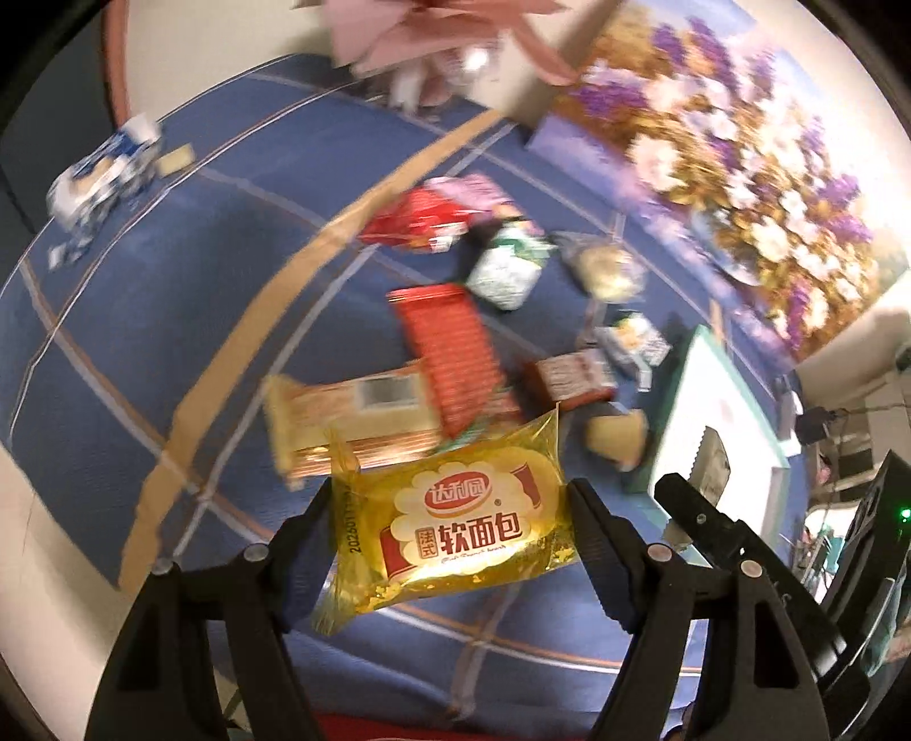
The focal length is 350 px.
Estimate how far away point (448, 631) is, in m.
0.185
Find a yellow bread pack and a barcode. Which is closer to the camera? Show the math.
Yellow bread pack: at (476, 516), depth ≈ 9.5 cm
Barcode: at (387, 389), depth ≈ 19.6 cm
Compare the depths: 9.5 < 19.6
Closer: yellow bread pack
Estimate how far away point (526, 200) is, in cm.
34.1
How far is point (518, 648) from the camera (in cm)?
19.2
